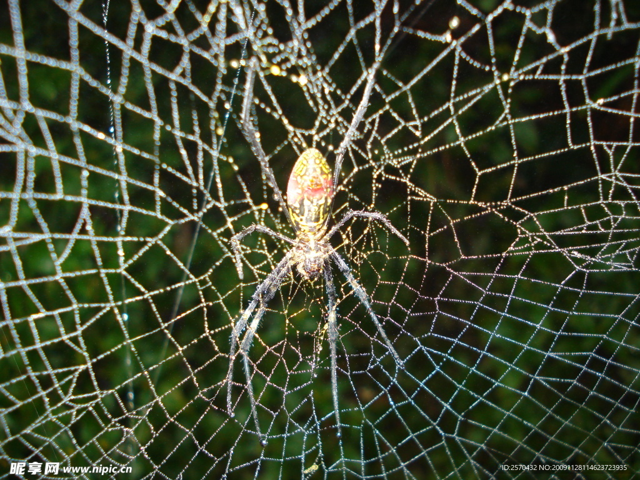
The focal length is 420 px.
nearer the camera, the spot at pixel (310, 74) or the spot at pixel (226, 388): the spot at pixel (310, 74)
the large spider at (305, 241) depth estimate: 3in
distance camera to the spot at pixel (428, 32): 3in
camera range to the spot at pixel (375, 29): 3in
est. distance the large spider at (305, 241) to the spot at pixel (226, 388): 2in
